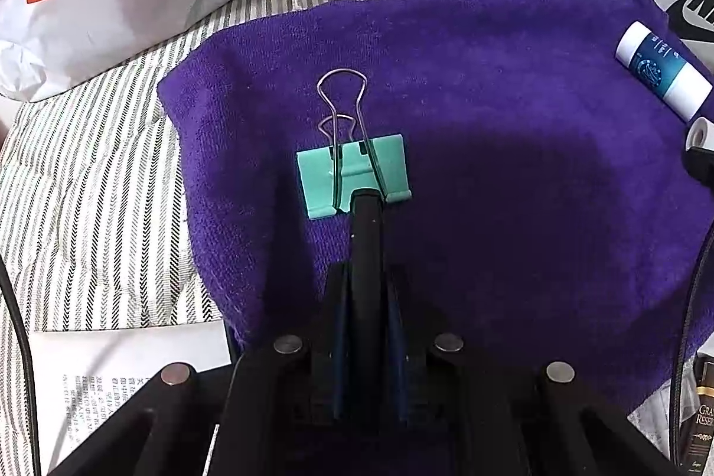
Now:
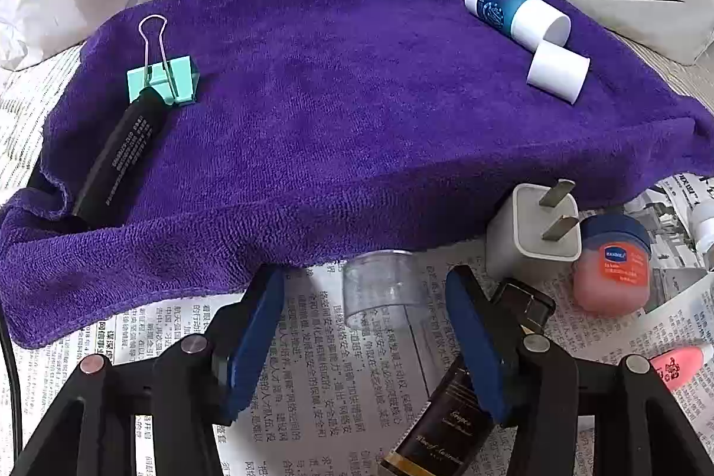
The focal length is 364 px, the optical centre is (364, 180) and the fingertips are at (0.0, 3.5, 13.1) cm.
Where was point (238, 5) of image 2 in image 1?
[397, 36]
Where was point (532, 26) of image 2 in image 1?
[688, 95]
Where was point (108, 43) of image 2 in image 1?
[229, 96]
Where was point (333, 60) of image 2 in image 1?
[540, 136]
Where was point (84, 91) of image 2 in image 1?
[241, 201]
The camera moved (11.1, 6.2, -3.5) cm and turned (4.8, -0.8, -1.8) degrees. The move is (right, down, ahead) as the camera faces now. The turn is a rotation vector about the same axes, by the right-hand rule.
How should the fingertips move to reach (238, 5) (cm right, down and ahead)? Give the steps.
In image 1: (397, 36)
Lens distortion: too large to triangulate
Estimated depth ≈ 22.3 cm
Right of the camera ≈ -8.9 cm
Down from the camera ≈ -12.3 cm
From the fingertips = (right, down, depth) - fingertips = (-8.9, -12.3, 22.3) - (0.0, 3.5, 13.1) = (-8.9, -15.8, 9.2) cm
Would closing now pinch that exact spot? no
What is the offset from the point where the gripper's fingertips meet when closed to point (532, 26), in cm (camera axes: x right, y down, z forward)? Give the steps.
In image 1: (688, 95)
Lens distortion: too large to triangulate
Estimated depth ≈ 19.7 cm
Right of the camera ≈ 10.6 cm
Down from the camera ≈ -9.7 cm
From the fingertips = (right, down, depth) - fingertips = (10.6, -9.7, 19.7) - (0.0, 3.5, 13.1) = (10.6, -13.2, 6.6) cm
Would closing now pinch that exact spot? no
